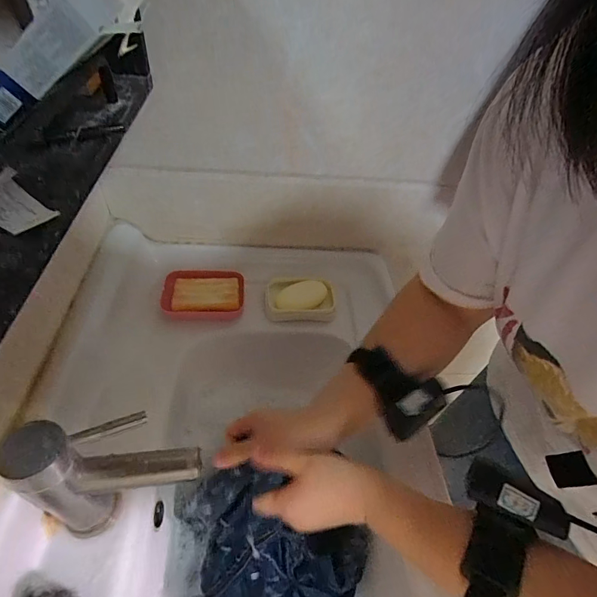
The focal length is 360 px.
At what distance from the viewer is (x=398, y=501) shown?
0.304 m

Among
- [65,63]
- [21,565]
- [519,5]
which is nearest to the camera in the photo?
[65,63]

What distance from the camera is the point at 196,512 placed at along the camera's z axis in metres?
0.430

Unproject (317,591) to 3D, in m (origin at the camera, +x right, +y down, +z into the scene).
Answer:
(0.021, 0.328, 0.401)

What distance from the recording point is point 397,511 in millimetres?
300

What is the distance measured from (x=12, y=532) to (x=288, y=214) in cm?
52.6

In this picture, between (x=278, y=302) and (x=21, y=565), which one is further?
(x=278, y=302)

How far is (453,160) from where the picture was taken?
0.558 meters

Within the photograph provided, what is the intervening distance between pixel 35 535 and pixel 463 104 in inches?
28.00

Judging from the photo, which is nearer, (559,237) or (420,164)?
(559,237)

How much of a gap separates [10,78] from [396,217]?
21.02 inches

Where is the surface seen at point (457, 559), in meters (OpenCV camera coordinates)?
(0.121, 0.199, 0.274)

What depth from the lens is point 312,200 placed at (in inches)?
23.58

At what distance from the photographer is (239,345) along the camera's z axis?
58.0 cm

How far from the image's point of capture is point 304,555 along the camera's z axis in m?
0.414

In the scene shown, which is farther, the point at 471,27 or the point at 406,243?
the point at 406,243

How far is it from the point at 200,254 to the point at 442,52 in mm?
469

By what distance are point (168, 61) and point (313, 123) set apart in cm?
19.6

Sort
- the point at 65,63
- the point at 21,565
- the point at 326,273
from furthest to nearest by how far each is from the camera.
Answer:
the point at 326,273, the point at 21,565, the point at 65,63

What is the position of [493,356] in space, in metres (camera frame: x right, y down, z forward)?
(0.317, 0.094, 0.583)

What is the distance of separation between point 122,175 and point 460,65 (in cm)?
49.4

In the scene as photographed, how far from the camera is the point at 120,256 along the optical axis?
61.8 cm

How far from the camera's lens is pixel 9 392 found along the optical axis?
38.0 cm
